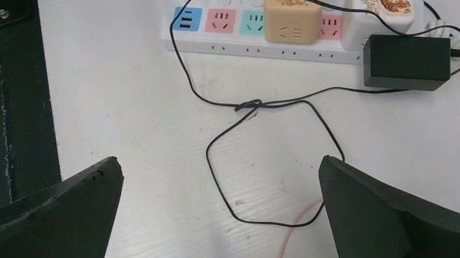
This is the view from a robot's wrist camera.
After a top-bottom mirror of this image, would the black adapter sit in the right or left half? right
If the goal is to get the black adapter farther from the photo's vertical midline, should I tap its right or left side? left
